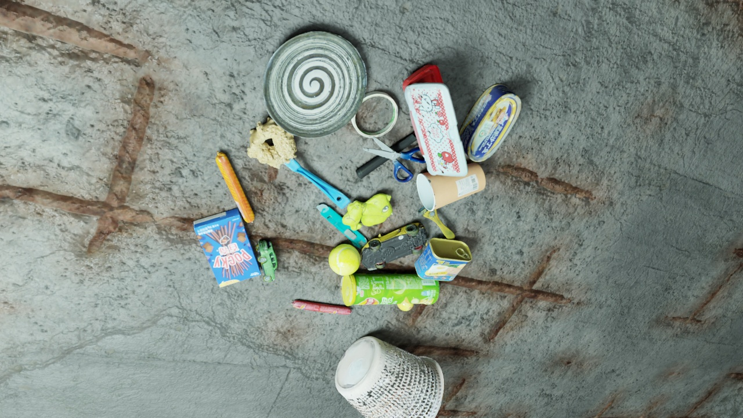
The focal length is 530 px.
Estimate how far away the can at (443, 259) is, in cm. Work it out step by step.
Edge pixels: (417, 259), (471, 259)
Physical size parallel to the image plane ≈ 12.0 cm
Apparent size = 471 - 417 = 54 px
Distance from the camera = focal length × physical size / apparent size = 530 × 12.0 / 54 = 117.8 cm
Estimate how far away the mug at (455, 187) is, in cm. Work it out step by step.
Edge pixels: (417, 193), (485, 176)
Physical size parallel to the image plane ≈ 13.9 cm
Apparent size = √((485 - 417)² + (193 - 176)²) = 70 px
Distance from the camera = focal length × physical size / apparent size = 530 × 13.9 / 70 = 105.2 cm
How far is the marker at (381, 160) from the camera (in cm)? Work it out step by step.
Edge pixels: (357, 176), (415, 137)
Physical size parallel to the image plane ≈ 13.2 cm
Apparent size = √((415 - 357)² + (176 - 137)²) = 70 px
Distance from the camera = focal length × physical size / apparent size = 530 × 13.2 / 70 = 99.9 cm
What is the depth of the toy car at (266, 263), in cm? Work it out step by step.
Edge pixels: (261, 239), (273, 280)
Physical size parallel to the image plane ≈ 8.5 cm
Apparent size = √((273 - 261)² + (280 - 239)²) = 43 px
Distance from the camera = focal length × physical size / apparent size = 530 × 8.5 / 43 = 104.8 cm
